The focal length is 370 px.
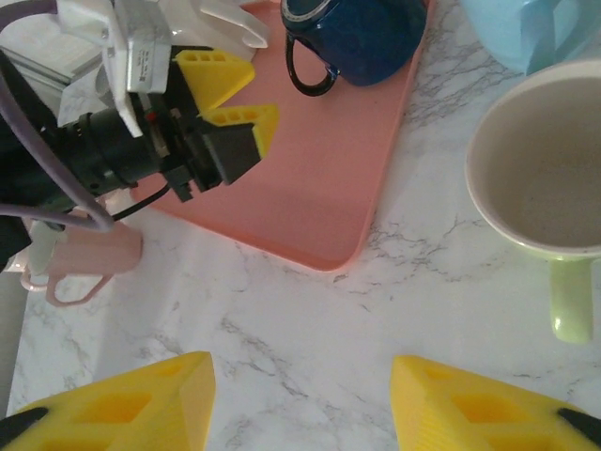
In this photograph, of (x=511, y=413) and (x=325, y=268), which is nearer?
(x=511, y=413)

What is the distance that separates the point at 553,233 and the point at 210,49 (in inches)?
11.40

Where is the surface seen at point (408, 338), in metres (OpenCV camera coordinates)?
(0.081, 0.082, 0.276)

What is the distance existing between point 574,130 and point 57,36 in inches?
32.22

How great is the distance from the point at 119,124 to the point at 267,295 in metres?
0.197

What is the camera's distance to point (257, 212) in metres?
0.384

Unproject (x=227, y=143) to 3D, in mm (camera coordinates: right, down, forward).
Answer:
(-51, -60, 258)

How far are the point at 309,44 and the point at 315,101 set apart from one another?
0.260 feet

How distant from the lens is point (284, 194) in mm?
366

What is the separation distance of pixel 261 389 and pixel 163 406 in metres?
0.306

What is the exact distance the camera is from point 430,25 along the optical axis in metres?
0.307

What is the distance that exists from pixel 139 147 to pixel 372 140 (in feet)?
0.611

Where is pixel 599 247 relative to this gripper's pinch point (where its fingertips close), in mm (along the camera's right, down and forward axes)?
(113, -29, 46)

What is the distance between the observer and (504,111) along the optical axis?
17.7cm

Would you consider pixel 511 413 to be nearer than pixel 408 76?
Yes

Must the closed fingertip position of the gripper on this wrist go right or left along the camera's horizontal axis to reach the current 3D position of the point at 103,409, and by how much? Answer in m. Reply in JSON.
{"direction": "left", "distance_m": 0.038}

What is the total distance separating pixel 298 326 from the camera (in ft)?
1.095

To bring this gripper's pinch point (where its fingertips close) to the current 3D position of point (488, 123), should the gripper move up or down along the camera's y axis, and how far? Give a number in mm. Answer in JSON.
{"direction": "up", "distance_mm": 87}

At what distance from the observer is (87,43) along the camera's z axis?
0.690 metres

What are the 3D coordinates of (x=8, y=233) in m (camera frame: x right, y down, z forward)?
(-0.193, 0.003, 0.242)

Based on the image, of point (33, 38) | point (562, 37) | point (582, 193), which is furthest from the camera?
point (33, 38)

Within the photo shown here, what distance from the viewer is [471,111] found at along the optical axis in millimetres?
276

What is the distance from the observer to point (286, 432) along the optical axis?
12.68 inches

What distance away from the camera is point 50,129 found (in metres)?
0.244

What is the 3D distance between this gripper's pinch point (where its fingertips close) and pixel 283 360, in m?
0.259

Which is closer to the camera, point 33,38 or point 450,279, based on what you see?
point 450,279

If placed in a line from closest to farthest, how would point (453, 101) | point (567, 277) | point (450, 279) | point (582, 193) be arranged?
point (567, 277) → point (582, 193) → point (450, 279) → point (453, 101)
